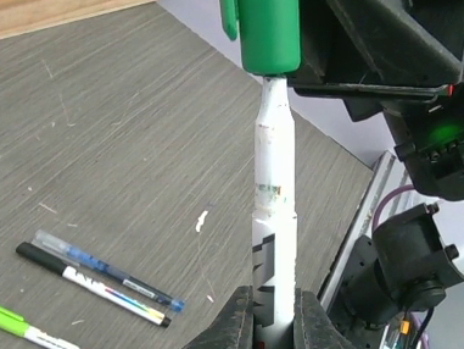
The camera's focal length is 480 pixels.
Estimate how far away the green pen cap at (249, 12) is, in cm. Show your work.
True size: about 1.4 cm
Endpoints: (222, 13), (299, 11)
Size in pixels = sqrt((299 - 222)^2 + (13 - 11)^2) = 77 px
Distance = focal length * true size / size in pixels = 480 * 1.4 / 77 = 8.7 cm
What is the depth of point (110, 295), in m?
0.411
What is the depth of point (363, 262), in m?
0.584
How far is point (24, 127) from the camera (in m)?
0.467
